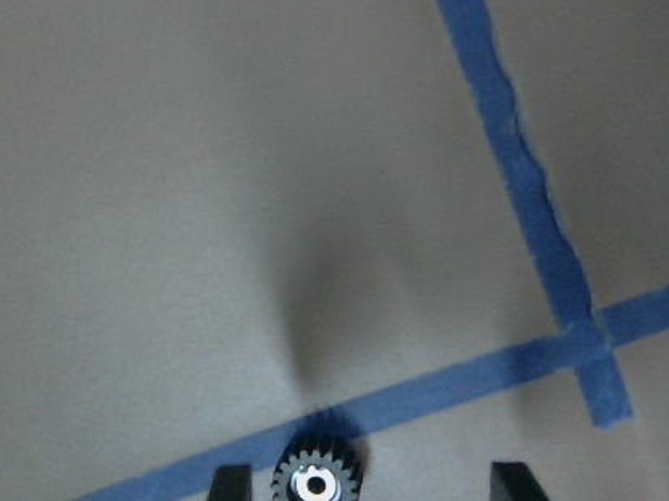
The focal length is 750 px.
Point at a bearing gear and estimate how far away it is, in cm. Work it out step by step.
Location: (316, 480)
Edges: (273, 475), (359, 489)
Size in the image = sqrt((359 - 273)^2 + (489 - 475)^2) = 87 px
Real size: about 2.1 cm
Depth = focal length * real size / size in the image = 750 * 2.1 / 87 = 18.1 cm
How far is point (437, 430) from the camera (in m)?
0.185
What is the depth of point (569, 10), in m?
0.168
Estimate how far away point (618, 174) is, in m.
0.172
